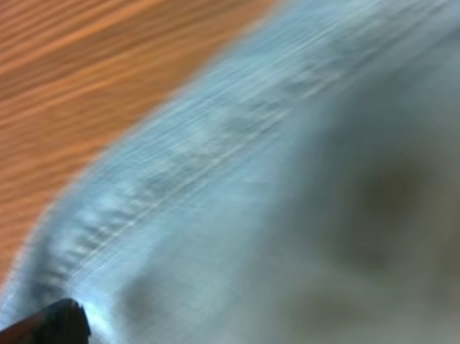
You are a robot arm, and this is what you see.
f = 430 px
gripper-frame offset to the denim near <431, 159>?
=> Go 0.040 meters right, 0.022 meters up and 0.041 meters forward.
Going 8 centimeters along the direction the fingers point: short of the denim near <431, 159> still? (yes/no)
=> no
